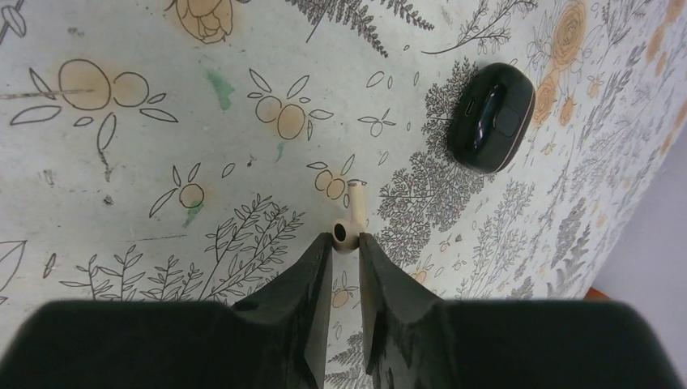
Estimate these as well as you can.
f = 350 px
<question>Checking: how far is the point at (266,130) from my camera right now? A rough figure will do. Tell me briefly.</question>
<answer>Around 5 inches.</answer>
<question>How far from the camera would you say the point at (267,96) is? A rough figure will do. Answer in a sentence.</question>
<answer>The point at (267,96) sits about 5 inches away.</answer>
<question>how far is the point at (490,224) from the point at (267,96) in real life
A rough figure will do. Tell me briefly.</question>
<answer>Best guess: 7 inches.</answer>
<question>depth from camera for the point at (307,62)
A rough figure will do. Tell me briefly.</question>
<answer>Looks like 5 inches.</answer>
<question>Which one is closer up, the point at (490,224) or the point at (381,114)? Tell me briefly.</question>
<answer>The point at (381,114), I think.</answer>
